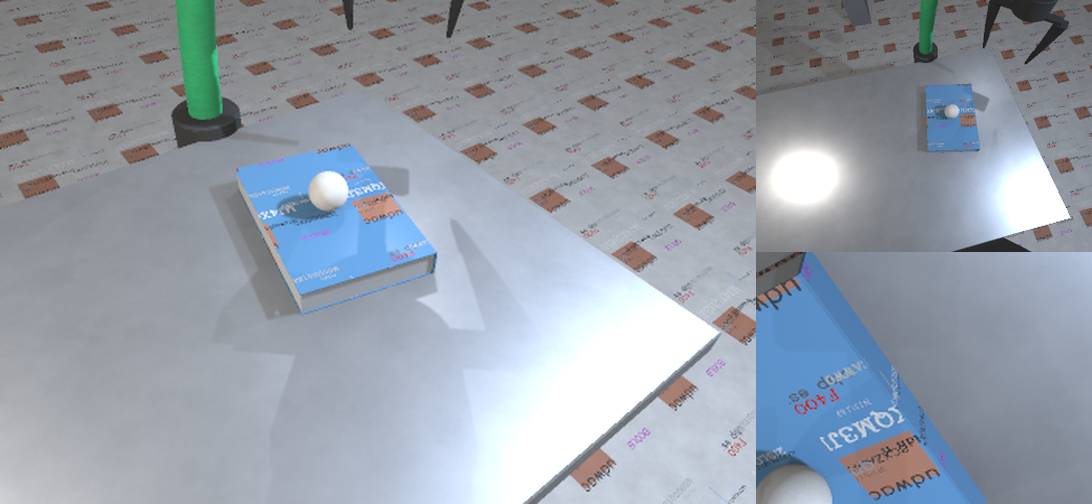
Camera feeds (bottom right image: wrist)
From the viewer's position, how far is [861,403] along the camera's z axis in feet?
0.93

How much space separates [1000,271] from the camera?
0.894ft

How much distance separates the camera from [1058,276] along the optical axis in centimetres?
27.6

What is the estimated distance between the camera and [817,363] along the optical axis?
0.27 meters

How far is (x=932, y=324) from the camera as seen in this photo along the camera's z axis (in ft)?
0.95

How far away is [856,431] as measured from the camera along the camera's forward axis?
11.66 inches
